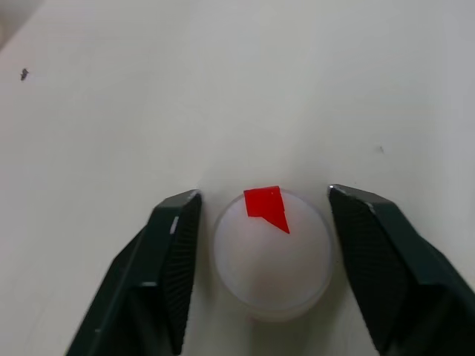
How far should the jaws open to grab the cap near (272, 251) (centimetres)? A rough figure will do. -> 4 centimetres
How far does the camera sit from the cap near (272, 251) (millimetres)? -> 88 millimetres
